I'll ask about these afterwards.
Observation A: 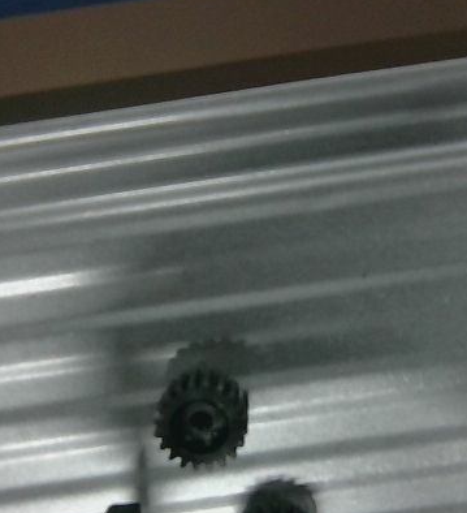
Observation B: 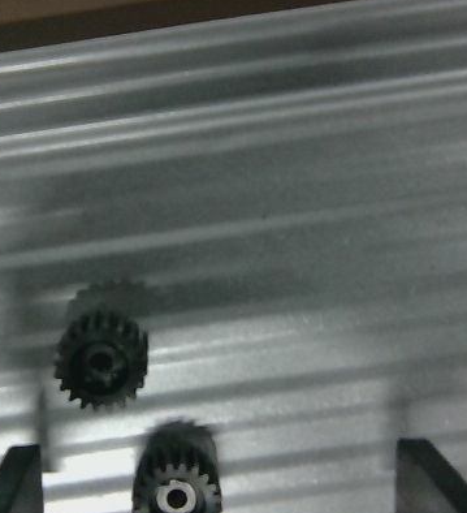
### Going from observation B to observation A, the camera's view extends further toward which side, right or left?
Left

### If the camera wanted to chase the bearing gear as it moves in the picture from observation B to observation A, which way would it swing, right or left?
Right

